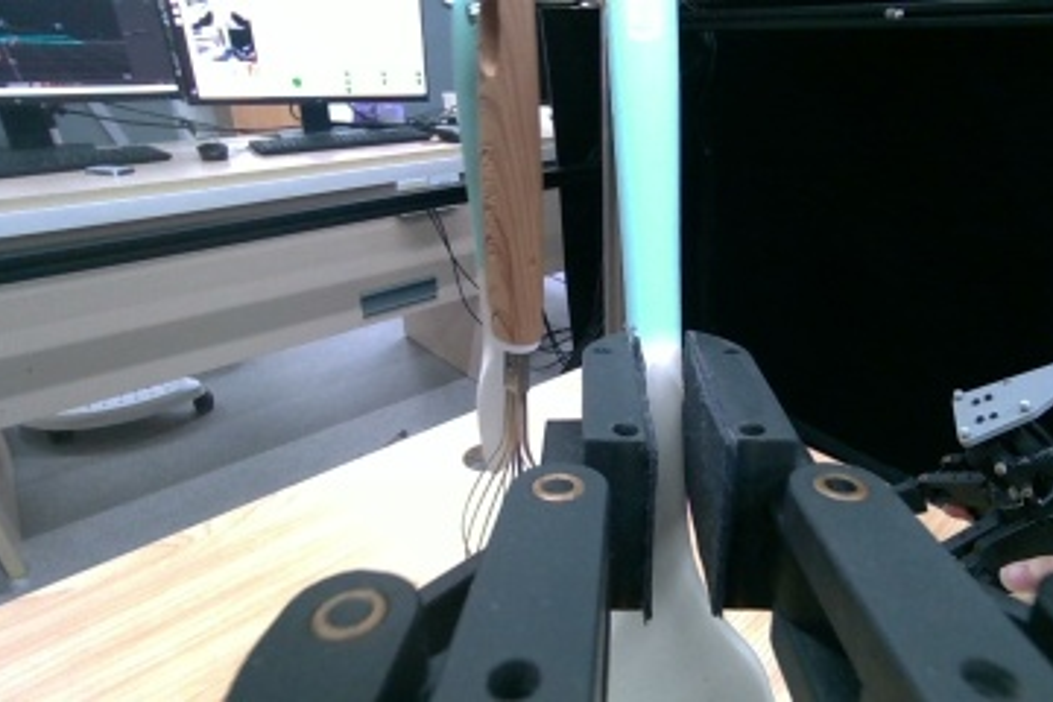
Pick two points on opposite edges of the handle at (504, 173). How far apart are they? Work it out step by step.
Actual size ≈ 1.7 cm
Endpoints: (483, 174), (539, 172)
Size in the image = √((539 − 483)² + (174 − 172)²) = 56 px
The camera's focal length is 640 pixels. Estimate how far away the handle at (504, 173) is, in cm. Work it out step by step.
Distance from the camera = focal length × actual size / size in the image = 640 × 1.7 / 56 = 19.4 cm
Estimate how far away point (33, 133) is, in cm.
141.0
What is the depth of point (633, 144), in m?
0.097
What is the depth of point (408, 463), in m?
0.626
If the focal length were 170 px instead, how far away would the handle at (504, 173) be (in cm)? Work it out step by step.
Distance from the camera = focal length × actual size / size in the image = 170 × 1.7 / 56 = 5.2 cm
